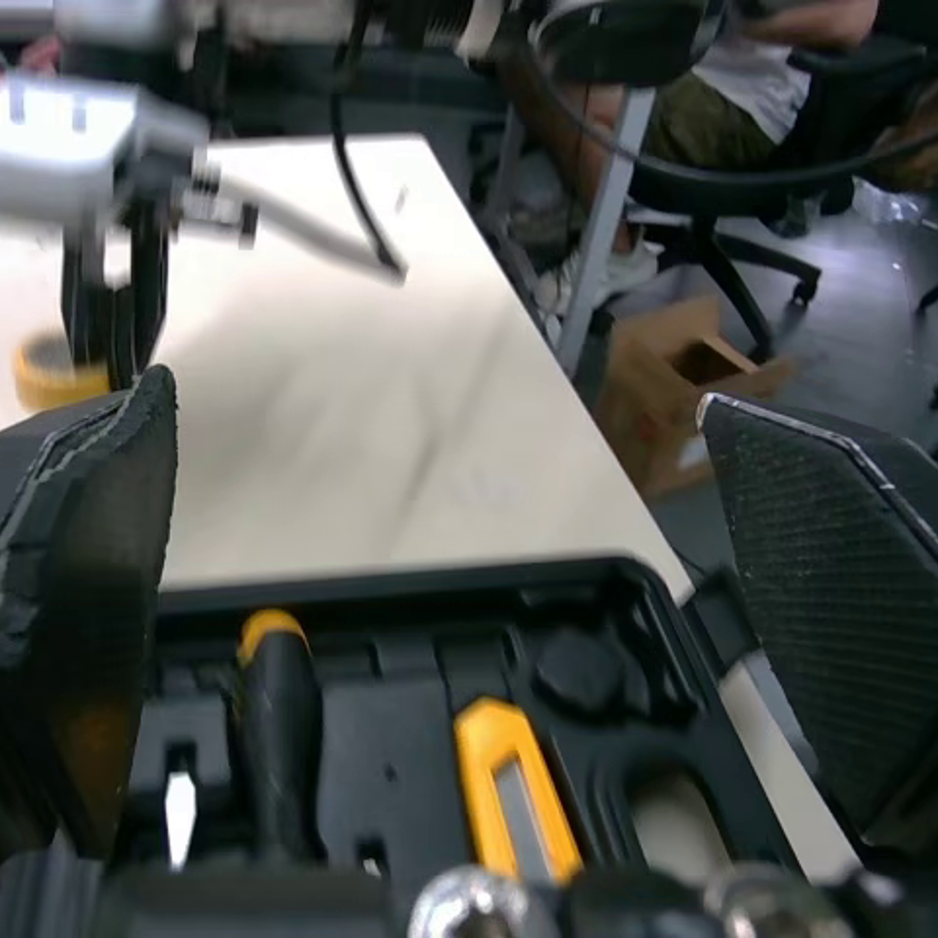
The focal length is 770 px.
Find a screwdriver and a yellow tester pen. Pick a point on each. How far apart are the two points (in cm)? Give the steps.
Screwdriver: pixel (280, 694), depth ≈ 23.5 cm
Yellow tester pen: pixel (518, 821), depth ≈ 21.5 cm
Difference across the image ≈ 7.6 cm
Depth difference = 23.5 − 21.5 = 2.0 cm
Straight-line distance = √(difference across the image² + depth difference²) = √(7.6² + 2.0²) = 7.9 cm
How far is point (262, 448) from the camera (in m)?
0.367
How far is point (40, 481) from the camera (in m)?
0.064
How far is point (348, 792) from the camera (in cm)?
22.0
